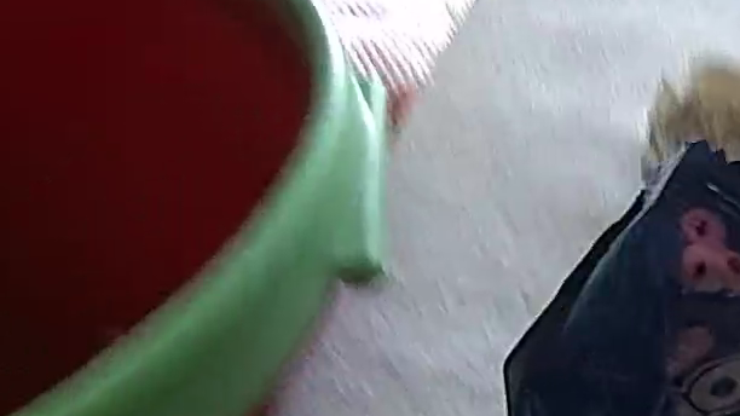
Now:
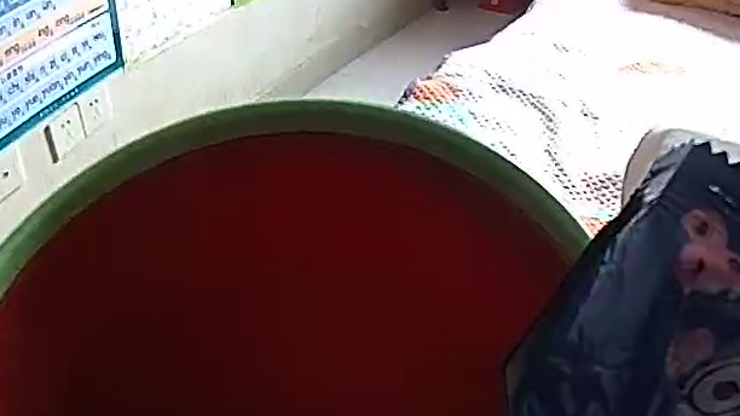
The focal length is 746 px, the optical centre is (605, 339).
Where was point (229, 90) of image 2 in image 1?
out of view
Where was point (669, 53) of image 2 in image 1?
out of view
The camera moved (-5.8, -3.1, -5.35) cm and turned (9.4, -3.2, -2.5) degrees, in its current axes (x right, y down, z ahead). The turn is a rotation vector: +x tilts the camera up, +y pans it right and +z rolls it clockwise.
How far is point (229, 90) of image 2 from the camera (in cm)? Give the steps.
Match in image 1: out of view, so can't triangulate
Depth: about 161.6 cm
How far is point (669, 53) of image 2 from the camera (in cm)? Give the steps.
Match in image 1: out of view, so can't triangulate
Depth: about 135.3 cm
